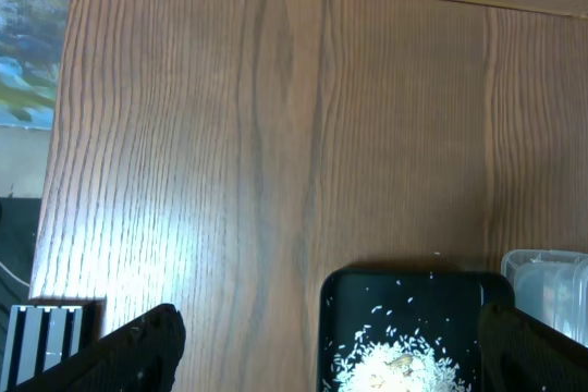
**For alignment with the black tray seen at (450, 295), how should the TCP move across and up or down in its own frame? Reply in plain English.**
The alignment correction needed for the black tray seen at (450, 295) in the gripper's own frame is 12.9 cm right and 18.4 cm down.

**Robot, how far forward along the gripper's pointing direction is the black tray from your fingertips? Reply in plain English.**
Measured along the approach axis, the fingertips are short of the black tray by 21.7 cm.

